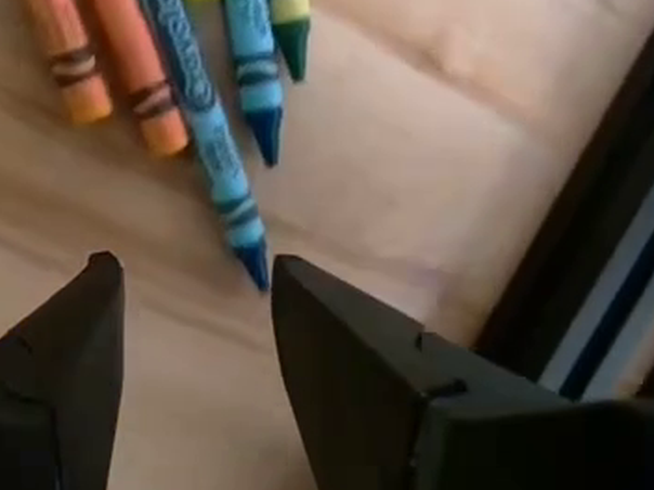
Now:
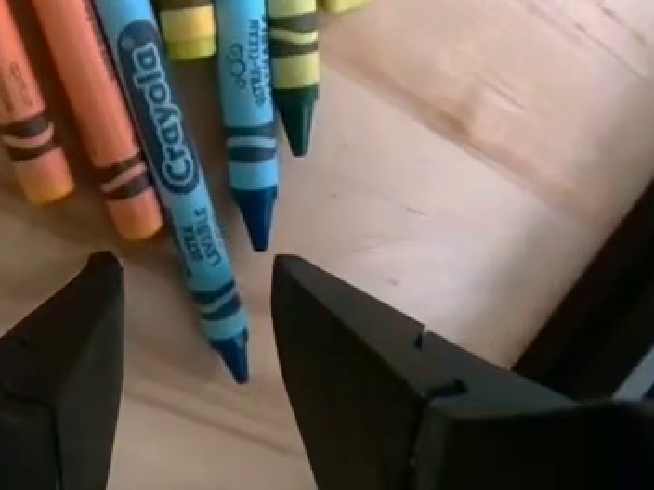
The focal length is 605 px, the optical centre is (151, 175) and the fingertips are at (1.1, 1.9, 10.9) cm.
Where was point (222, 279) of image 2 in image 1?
[240, 189]
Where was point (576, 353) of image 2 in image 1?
[554, 267]
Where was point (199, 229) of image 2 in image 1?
[219, 144]
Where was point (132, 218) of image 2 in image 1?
[162, 135]
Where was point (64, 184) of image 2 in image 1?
[103, 106]
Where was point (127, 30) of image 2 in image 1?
out of view
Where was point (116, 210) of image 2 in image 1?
[147, 128]
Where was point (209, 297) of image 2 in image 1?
[229, 207]
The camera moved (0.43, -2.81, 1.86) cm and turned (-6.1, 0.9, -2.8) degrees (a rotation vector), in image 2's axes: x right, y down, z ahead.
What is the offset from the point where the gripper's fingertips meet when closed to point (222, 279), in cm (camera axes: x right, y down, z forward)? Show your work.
Same point in image 1: (240, 189)
Lens distortion: small
With the camera's turn undone = (240, 189) rotated by (6.1, -0.9, 2.8) degrees = (231, 129)
Shift in y = 129 - 279 = -150 px
Pixels from centre = 129 - 175 = -46 px
Depth = (focal length * move down - pixels from centre * move ahead) / shift = (605 * (-2.81) - (-46) * 1.86) / (-150) = (-1700.05 - (-85.56)) / (-150) = -1614.49 / (-150) = 10.8 cm
Right of the camera = (x - centre x) * depth / focal length = (222 - 151) * 10.8 / 605 = 1.3 cm
Down from the camera = (y - centre y) * depth / focal length = (279 - 175) * 10.8 / 605 = 1.9 cm
From the fingertips = (right, down, depth) - fingertips = (1.3, 1.9, 10.8) - (1.1, 1.9, 10.9) = (0.2, 0.0, -0.1) cm
Would the fingertips close on that exact spot? yes
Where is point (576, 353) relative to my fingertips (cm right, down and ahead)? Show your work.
Same point in image 1: (554, 267)
Lens distortion: small
With the camera's turn undone = (554, 267) rotated by (6.1, -0.9, 2.8) degrees = (532, 220)
Shift in y = 220 - 353 = -133 px
Pixels from centre = 220 - 175 = 45 px
Depth = (focal length * move down - pixels from centre * move ahead) / shift = (605 * (-2.81) - 45 * 1.86) / (-133) = (-1700.05 - 83.7) / (-133) = -1783.75 / (-133) = 13.4 cm
Right of the camera = (x - centre x) * depth / focal length = (576 - 151) * 13.4 / 605 = 9.4 cm
Down from the camera = (y - centre y) * depth / focal length = (353 - 175) * 13.4 / 605 = 3.9 cm
From the fingertips = (right, down, depth) - fingertips = (9.4, 3.9, 13.4) - (1.1, 1.9, 10.9) = (8.3, 2.0, 2.5) cm
Would the fingertips close on that exact spot? no
